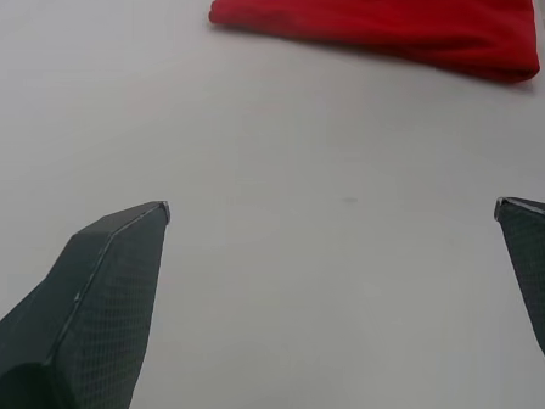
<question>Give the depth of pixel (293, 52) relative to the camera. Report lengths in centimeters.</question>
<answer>30.2</answer>
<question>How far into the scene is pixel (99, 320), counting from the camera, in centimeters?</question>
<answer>6.7</answer>
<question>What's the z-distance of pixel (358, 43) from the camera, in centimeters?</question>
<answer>31.1</answer>
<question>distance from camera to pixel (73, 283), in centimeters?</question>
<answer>6.5</answer>
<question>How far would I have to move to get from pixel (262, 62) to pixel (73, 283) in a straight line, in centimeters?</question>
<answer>25.1</answer>
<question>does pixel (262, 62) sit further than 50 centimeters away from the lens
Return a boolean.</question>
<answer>False</answer>
